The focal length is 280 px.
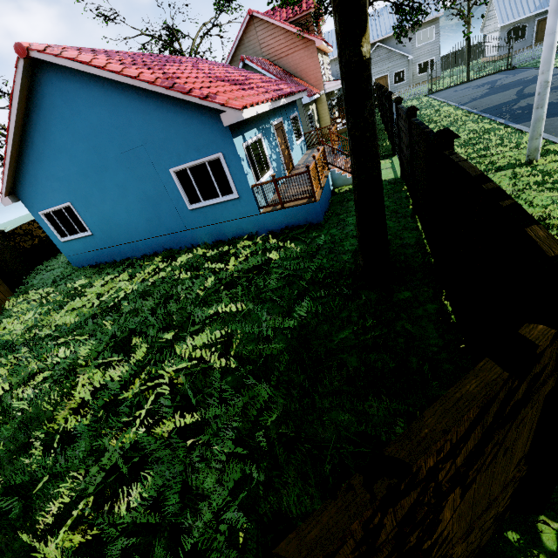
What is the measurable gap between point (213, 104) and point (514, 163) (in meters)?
9.02

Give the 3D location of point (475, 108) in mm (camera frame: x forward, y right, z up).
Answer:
(17016, 11991, 10395)

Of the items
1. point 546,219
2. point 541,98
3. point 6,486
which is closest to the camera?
point 6,486

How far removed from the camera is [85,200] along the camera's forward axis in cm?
1071

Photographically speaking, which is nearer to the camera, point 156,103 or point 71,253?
point 156,103

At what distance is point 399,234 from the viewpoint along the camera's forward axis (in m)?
7.07

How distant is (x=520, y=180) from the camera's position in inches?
303

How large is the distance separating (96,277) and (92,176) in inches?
153

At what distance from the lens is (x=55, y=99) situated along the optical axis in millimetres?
8672

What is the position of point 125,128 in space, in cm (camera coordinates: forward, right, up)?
(867, -478, 467)

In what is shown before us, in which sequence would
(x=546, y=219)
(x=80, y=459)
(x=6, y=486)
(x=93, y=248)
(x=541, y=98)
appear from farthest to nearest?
(x=93, y=248), (x=541, y=98), (x=546, y=219), (x=6, y=486), (x=80, y=459)

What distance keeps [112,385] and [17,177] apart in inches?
420

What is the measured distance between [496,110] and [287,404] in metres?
19.5

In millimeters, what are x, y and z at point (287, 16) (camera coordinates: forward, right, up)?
(20062, 596, 18903)

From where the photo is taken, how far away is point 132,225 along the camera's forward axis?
10859 millimetres

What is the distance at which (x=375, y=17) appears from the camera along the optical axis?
116 feet

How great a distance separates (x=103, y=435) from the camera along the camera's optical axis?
4.54 metres

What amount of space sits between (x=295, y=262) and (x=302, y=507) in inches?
197

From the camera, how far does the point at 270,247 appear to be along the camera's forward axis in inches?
342

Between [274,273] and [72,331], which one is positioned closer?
[274,273]

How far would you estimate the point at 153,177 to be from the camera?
942cm

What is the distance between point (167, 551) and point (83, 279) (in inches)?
431
